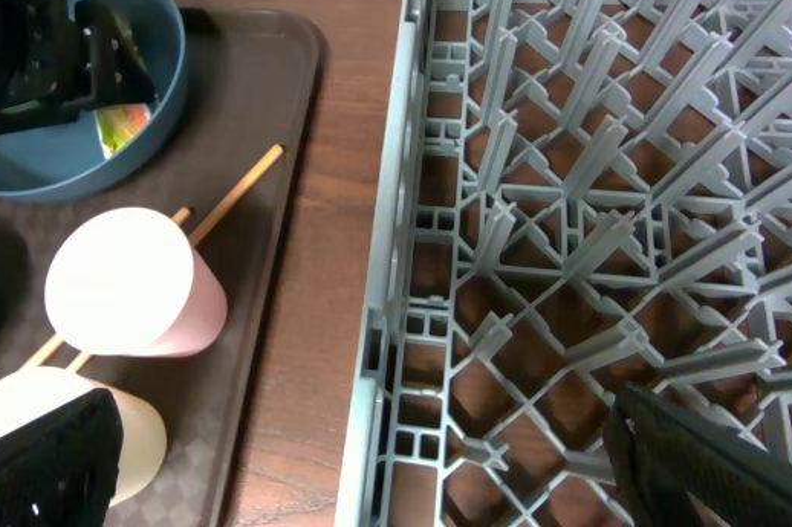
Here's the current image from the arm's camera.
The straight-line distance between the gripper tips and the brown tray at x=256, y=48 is 14.6 in.
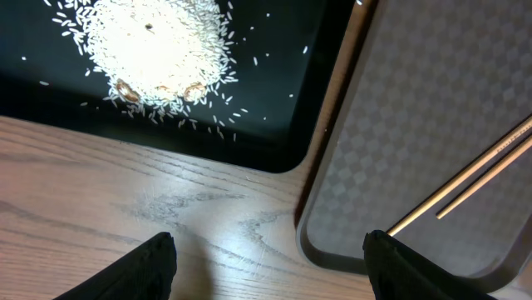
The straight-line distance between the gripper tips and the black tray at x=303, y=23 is 7.8 in.
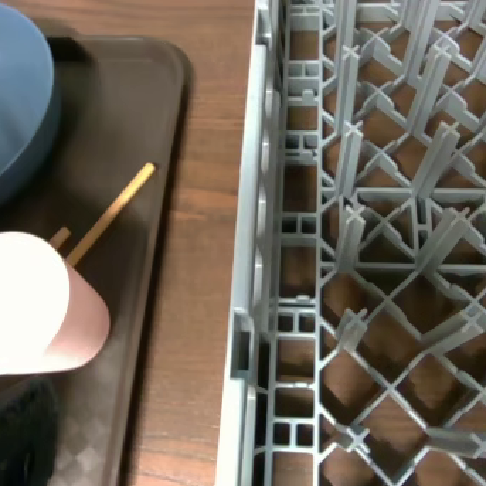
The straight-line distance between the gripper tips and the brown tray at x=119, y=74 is 14.7 in.
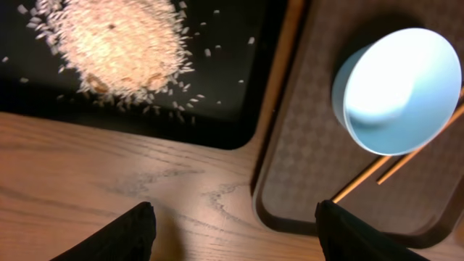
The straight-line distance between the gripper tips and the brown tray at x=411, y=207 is 13.5 in.
